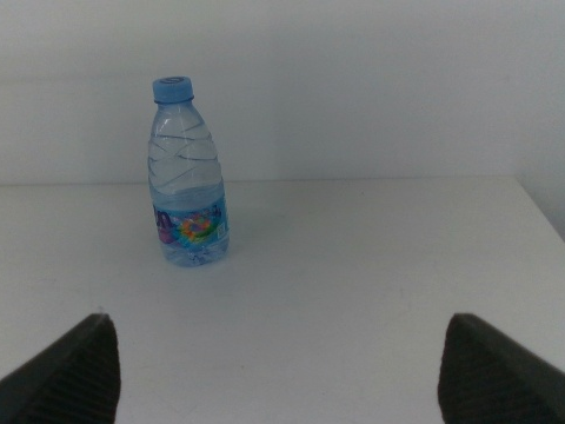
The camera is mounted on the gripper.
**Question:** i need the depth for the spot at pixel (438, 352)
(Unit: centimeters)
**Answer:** 37.4 cm

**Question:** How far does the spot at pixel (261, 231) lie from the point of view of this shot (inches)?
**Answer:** 21.3 in

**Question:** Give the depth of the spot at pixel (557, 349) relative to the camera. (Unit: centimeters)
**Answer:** 37.5 cm

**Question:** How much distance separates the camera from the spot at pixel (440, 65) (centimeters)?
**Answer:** 58.9 cm

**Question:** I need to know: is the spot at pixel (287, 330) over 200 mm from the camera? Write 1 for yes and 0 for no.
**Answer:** 1

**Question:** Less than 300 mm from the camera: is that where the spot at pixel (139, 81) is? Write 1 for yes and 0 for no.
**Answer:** 0

